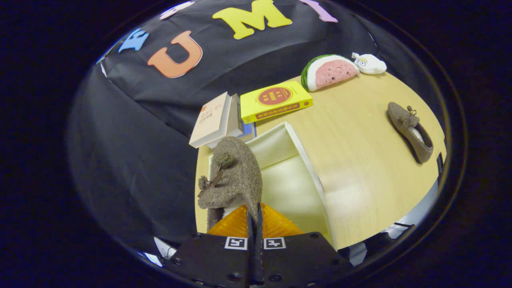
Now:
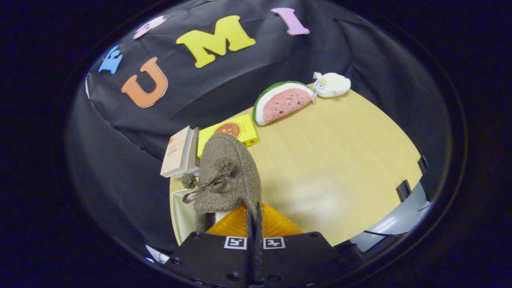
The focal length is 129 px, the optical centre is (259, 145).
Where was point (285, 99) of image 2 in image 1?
[336, 67]
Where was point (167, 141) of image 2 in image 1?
[196, 112]
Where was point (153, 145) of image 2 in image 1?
[179, 119]
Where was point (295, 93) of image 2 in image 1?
[343, 64]
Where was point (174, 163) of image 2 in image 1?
[209, 127]
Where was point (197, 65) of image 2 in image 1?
[236, 36]
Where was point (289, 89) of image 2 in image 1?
[337, 60]
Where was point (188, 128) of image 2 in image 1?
[225, 93]
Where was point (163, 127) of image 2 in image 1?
[193, 96]
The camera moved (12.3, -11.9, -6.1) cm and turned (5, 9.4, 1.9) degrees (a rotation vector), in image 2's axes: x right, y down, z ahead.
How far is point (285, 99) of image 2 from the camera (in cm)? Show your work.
In image 1: (336, 67)
Lens distortion: too large to triangulate
Depth by eye ≈ 48.8 cm
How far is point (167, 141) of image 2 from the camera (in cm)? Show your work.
In image 1: (196, 112)
Lens distortion: too large to triangulate
Depth by eye ≈ 77.5 cm
